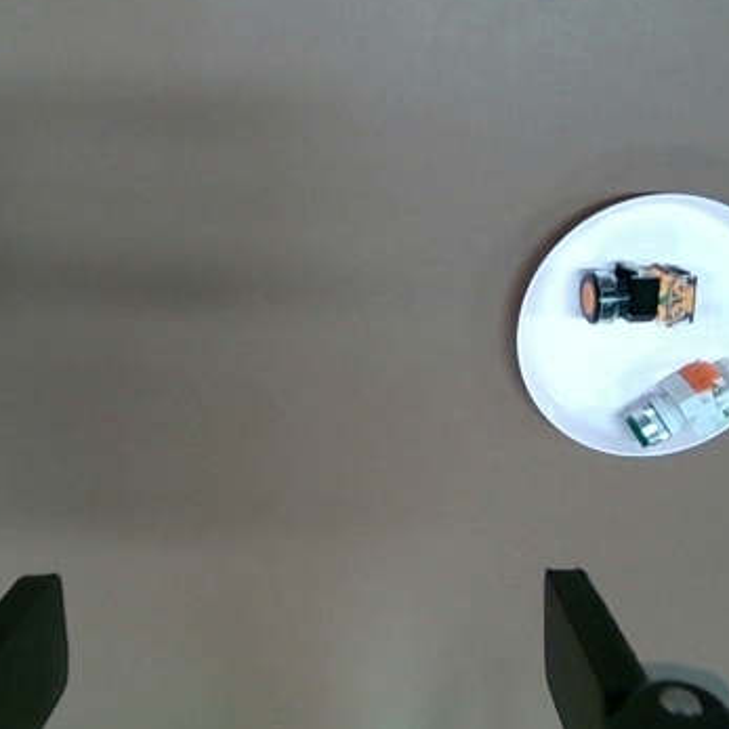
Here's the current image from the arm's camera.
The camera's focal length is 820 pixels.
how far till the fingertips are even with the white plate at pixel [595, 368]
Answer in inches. ~15.4 in
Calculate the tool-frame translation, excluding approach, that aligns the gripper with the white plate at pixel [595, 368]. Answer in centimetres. 17.8 cm right, 3.9 cm down
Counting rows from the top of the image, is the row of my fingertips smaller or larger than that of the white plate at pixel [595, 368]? larger
